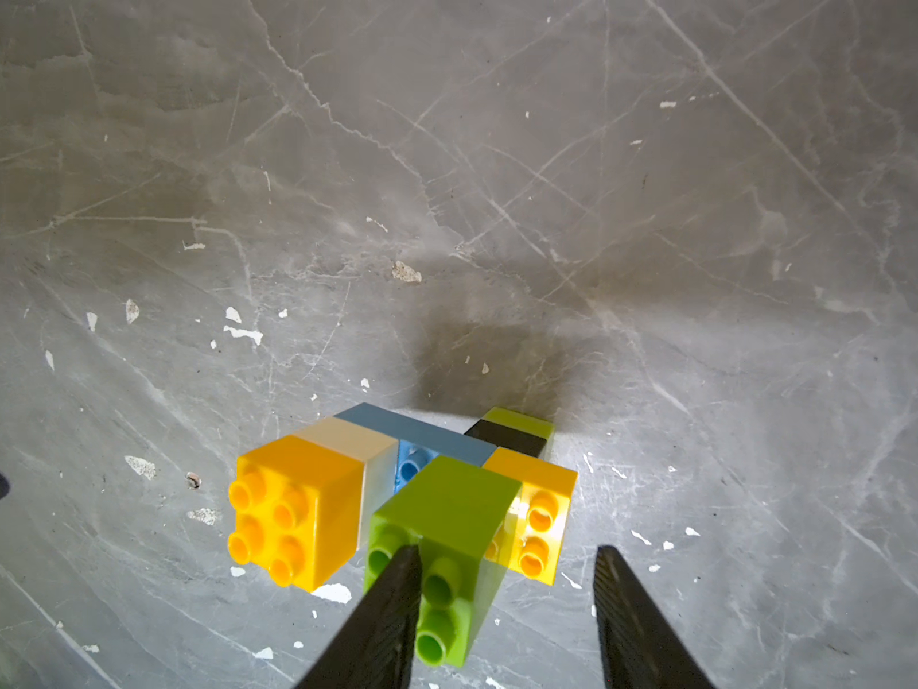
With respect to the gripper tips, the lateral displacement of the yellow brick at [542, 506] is 0.5 inches right.
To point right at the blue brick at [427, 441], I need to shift 1.0 inches left and 0.0 inches up.
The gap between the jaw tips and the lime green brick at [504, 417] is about 3.4 inches.
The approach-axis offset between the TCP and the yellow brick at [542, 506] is 0.8 inches.
